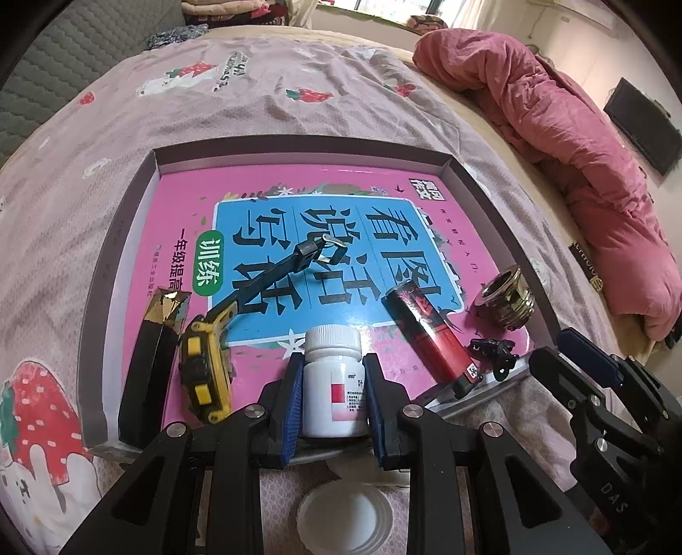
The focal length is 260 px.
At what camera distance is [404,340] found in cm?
15.2

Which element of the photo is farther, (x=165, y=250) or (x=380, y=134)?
(x=380, y=134)

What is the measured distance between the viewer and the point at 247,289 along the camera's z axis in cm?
11.9

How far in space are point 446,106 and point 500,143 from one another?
0.222m

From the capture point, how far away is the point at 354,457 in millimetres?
103

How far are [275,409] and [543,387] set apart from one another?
20.9 cm

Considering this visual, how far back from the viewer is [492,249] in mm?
208

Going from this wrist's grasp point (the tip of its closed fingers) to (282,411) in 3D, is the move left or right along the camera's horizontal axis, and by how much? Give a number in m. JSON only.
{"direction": "left", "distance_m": 0.017}

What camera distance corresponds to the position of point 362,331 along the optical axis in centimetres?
14.9

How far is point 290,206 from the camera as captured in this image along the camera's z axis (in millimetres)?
188

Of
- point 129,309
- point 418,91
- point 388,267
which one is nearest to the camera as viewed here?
point 129,309

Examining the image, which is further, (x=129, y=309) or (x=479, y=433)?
(x=129, y=309)

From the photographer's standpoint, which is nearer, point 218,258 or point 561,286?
point 218,258

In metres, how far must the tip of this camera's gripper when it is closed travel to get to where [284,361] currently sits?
0.027

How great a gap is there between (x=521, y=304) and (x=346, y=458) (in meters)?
0.142

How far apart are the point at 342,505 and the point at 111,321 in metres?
0.163

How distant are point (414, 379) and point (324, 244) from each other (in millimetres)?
94

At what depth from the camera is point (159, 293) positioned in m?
0.114

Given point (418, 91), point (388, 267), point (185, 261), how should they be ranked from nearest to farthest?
1. point (185, 261)
2. point (388, 267)
3. point (418, 91)

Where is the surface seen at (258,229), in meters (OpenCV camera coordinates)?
(-0.053, -0.043, 0.172)

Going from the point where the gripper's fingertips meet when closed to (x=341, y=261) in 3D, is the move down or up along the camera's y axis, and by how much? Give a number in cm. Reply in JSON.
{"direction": "up", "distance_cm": 5.5}

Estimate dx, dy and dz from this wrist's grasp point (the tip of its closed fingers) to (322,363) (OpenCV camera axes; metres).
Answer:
(-0.005, -0.006, -0.026)

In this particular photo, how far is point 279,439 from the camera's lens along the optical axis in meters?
0.067

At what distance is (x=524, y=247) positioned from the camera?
237 mm

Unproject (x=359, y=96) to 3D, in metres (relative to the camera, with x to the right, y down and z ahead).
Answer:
(0.037, -0.323, 0.346)

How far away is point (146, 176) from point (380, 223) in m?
0.195

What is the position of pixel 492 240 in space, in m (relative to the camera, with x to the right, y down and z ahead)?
(0.144, -0.048, 0.208)
